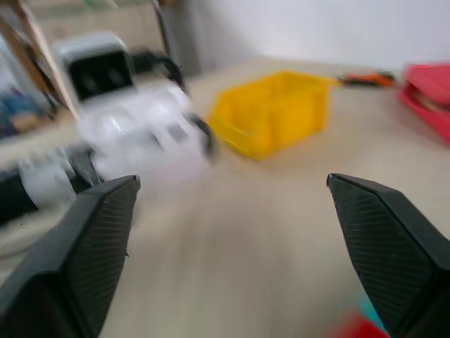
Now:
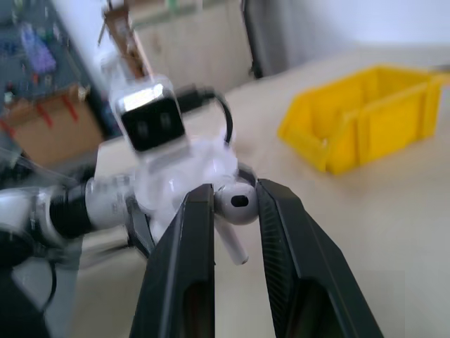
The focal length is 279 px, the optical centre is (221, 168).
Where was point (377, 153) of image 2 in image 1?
[289, 140]
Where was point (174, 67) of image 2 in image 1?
hidden
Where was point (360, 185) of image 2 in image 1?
[278, 166]
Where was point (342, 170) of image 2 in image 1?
[263, 155]
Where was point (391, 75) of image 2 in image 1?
[294, 79]
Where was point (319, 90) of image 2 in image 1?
[239, 88]
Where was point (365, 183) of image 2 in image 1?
[282, 164]
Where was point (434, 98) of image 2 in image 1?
[326, 97]
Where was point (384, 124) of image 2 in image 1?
[293, 116]
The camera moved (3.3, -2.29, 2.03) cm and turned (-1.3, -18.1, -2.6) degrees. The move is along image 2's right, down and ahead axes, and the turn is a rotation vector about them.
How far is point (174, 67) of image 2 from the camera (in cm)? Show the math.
Same point in image 1: hidden, so can't triangulate
Estimated depth ~ 97.9 cm
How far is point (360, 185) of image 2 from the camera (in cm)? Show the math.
Same point in image 1: (278, 166)
Lens distortion: small
Corrected for the turn = (278, 166) rotated by (1.3, 18.1, 2.6) degrees = (380, 164)
Shift in y = 164 - 185 = -21 px
Pixels from centre = 164 - 168 = -4 px
Depth = (focal length * move down - pixels from centre * move ahead) / shift = (279 * (-2.29) - (-4) * 2.03) / (-21) = (-638.91 - (-8.12)) / (-21) = -630.79 / (-21) = 30.0 cm
